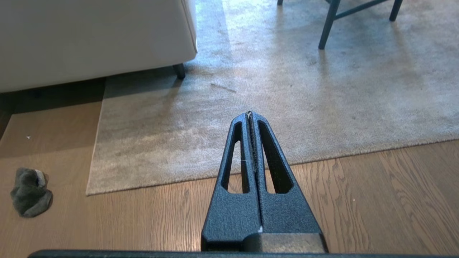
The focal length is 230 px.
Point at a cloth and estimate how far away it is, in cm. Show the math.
Location: (29, 192)
Opposite edges: (27, 217), (36, 169)
Apparent size = √((36 − 27)² + (217 − 169)²) = 49 px
Actual size ≈ 15.5 cm
Distance = focal length × actual size / apparent size = 230 × 15.5 / 49 = 72.8 cm
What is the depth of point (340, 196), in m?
0.701
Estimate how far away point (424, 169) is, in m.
0.726
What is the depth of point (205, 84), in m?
0.956
